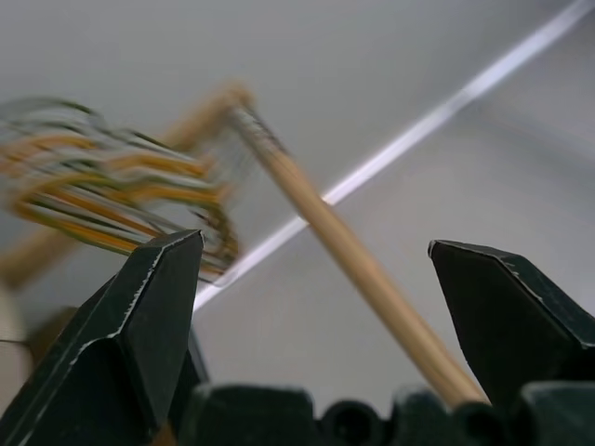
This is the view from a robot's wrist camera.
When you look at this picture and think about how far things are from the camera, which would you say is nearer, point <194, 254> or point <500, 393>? point <500, 393>
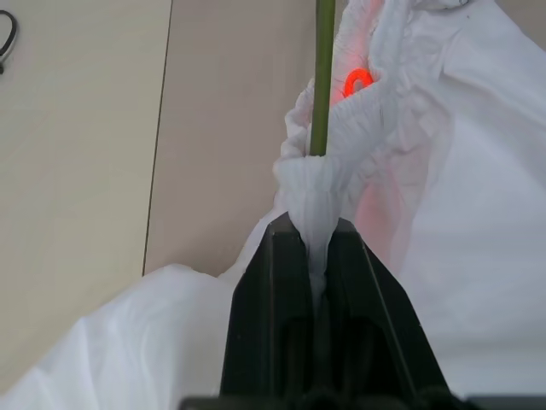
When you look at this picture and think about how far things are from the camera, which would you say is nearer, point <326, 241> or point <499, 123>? point <326, 241>
